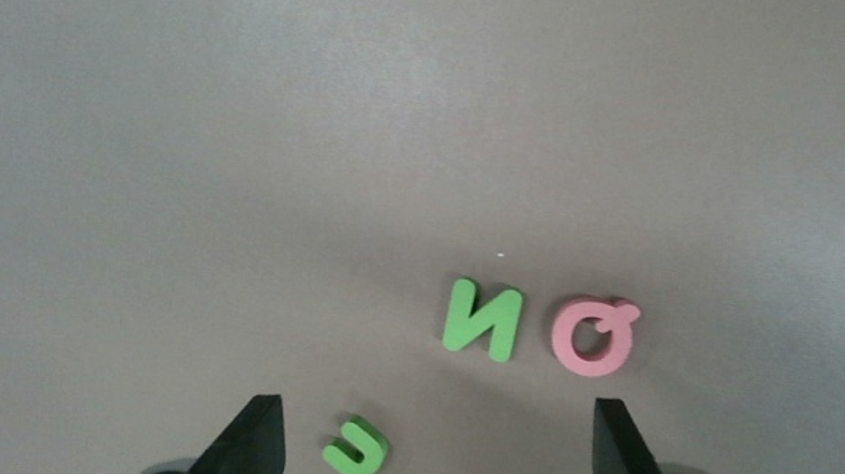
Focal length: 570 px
Prompt: Give the two-axis move, ignoring depth, that centers the gripper on the pink foam letter located at (593, 337). Answer in cm. Number only. Count right and down as positive.
Response: (+6.2, -0.4)

Prompt: Please estimate how far the pink foam letter located at (593, 337) lies ahead of the gripper tips along its pointing axis. Answer in cm. Number only.
Response: 8.2

